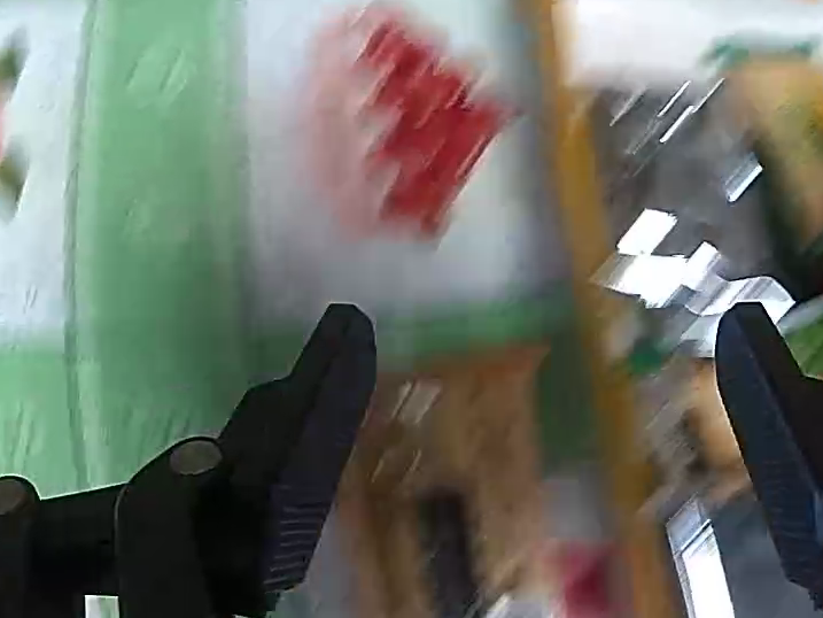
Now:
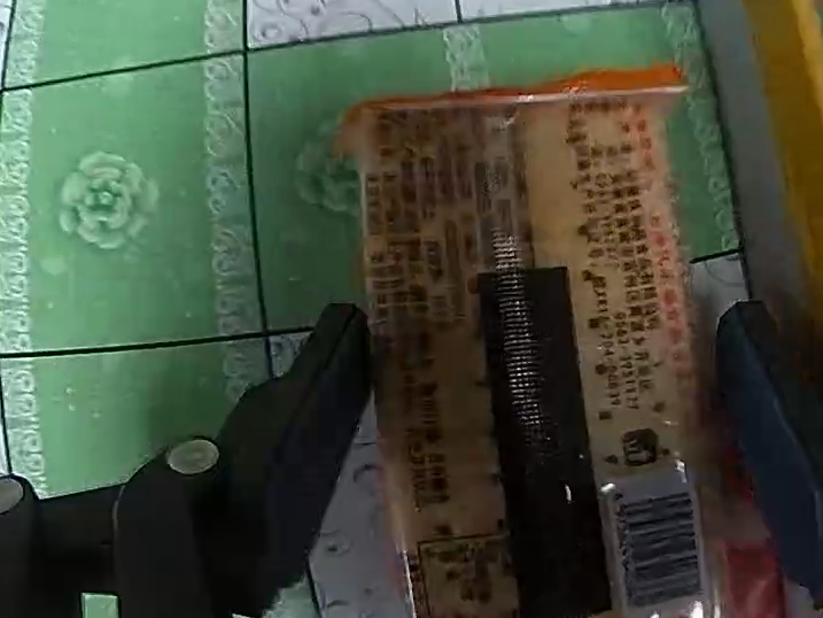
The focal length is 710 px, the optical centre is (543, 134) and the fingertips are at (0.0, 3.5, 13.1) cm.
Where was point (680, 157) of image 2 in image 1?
[544, 402]
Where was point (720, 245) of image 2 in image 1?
[569, 457]
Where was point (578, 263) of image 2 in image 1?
[475, 486]
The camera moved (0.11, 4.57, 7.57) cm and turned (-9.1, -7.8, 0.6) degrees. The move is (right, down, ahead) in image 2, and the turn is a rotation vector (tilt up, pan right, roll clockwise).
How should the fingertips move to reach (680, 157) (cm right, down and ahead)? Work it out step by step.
Match in image 1: (544, 402)
Lens distortion: too large to triangulate
Depth by eye ≈ 14.4 cm
Right of the camera = (x - centre x) * depth / focal length = (680 - 543) * 14.4 / 710 = 2.8 cm
Down from the camera = (y - centre y) * depth / focal length = (157 - 134) * 14.4 / 710 = 0.5 cm
From the fingertips = (right, down, depth) - fingertips = (2.8, 0.5, 14.4) - (0.0, 3.5, 13.1) = (2.8, -3.0, 1.3) cm
Between the fingers? no
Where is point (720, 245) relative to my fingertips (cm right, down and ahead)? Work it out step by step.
Match in image 1: (569, 457)
Lens distortion: too large to triangulate
Depth by eye ≈ 13.9 cm
Right of the camera = (x - centre x) * depth / focal length = (720 - 543) * 13.9 / 710 = 3.5 cm
Down from the camera = (y - centre y) * depth / focal length = (245 - 134) * 13.9 / 710 = 2.2 cm
From the fingertips = (right, down, depth) - fingertips = (3.5, 2.2, 13.9) - (0.0, 3.5, 13.1) = (3.5, -1.3, 0.8) cm
Between the fingers? maybe
